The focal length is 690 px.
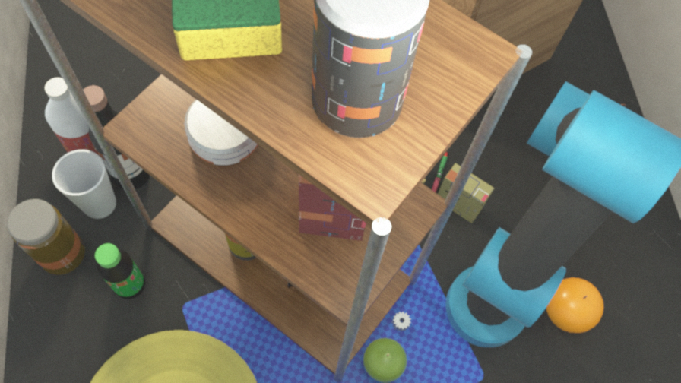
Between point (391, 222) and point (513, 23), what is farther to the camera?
point (513, 23)

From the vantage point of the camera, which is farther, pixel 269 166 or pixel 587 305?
pixel 587 305

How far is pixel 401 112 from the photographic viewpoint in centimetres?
49.7

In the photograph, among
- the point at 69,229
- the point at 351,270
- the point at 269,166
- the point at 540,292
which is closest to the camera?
the point at 351,270

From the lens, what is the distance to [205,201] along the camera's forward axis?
77.1 centimetres

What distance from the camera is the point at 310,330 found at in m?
1.005

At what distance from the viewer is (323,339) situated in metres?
1.000

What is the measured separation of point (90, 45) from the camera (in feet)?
3.967

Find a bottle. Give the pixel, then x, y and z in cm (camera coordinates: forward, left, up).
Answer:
[119,271], at (93.2, 29.9, -10.9)

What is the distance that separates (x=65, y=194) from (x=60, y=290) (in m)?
0.156

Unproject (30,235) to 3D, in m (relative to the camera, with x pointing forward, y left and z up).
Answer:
(0.913, 0.412, -0.058)

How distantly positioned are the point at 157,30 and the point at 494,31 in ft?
2.049

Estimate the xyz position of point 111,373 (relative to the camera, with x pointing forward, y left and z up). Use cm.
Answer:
(95.9, 32.0, -25.4)

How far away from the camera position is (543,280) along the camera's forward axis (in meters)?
0.834

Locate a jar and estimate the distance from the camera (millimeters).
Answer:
(45, 236), 918 millimeters

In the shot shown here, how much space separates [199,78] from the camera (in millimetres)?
500

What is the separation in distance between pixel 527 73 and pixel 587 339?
0.479 metres

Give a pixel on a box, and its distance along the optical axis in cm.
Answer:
(469, 195), 104.1 cm

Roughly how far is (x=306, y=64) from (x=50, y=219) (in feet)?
1.860

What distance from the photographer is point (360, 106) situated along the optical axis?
17.48 inches

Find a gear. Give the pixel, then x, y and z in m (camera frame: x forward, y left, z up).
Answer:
[400,324], at (1.010, -0.088, -0.196)
